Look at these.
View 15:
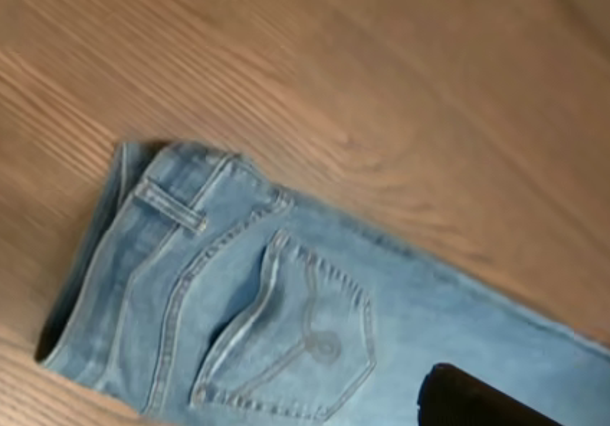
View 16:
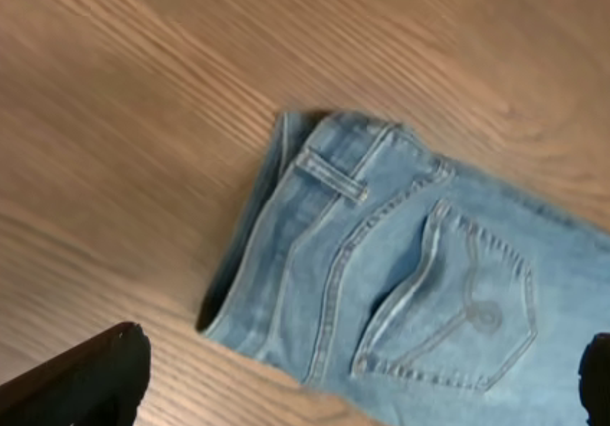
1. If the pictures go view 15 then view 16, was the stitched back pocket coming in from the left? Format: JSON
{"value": "yes"}
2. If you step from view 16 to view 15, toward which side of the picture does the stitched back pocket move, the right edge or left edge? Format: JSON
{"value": "left edge"}
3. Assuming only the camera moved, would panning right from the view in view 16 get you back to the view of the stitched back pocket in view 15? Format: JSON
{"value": "yes"}
